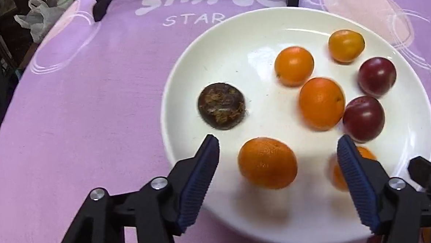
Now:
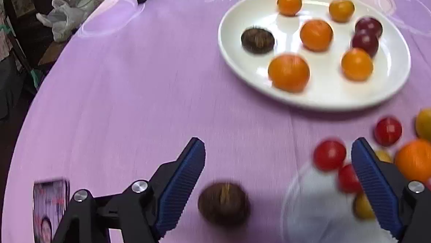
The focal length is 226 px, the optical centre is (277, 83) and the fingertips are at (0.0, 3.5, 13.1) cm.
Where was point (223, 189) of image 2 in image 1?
out of view
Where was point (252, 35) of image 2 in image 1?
[212, 105]
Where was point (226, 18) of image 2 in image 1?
[184, 59]
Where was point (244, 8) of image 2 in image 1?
[209, 42]
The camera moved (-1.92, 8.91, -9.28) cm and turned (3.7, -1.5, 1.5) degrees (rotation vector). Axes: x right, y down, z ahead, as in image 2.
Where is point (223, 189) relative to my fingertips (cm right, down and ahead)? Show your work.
Same point in image 1: out of view, so can't triangulate
Depth by eye ≈ 16.3 cm
Right of the camera ≈ -4.3 cm
Down from the camera ≈ 8.5 cm
Offset = (right, down, depth) − fingertips = (-4.3, 8.5, 16.3) − (0.0, 3.5, 13.1) = (-4.3, 5.0, 3.2) cm
If I closed now, would that point be between the fingertips? no
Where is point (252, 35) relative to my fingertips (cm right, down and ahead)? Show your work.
Same point in image 1: (212, 105)
Lens distortion: small
Corrected for the turn = (212, 105) rotated by (-3.7, 1.5, -1.5) degrees = (219, 121)
Parallax in y = 121 − 35 = 86 px
Pixels from centre = 121 − 83 = 38 px
Depth = (focal length × move down − pixels from centre × move ahead) / parallax = (226 × 8.91 − 38 × (-9.28)) / 86 = (2013.66 − (-352.64)) / 86 = 2366.3 / 86 = 27.5 cm
Right of the camera = (x − centre x) × depth / focal length = (252 − 277) × 27.5 / 226 = -3.0 cm
Down from the camera = (y − centre y) × depth / focal length = (35 − 83) × 27.5 / 226 = -5.8 cm
Offset = (right, down, depth) − fingertips = (-3.0, -5.8, 27.5) − (0.0, 3.5, 13.1) = (-3.0, -9.3, 14.4) cm
If I closed now, would that point be between the fingertips? no
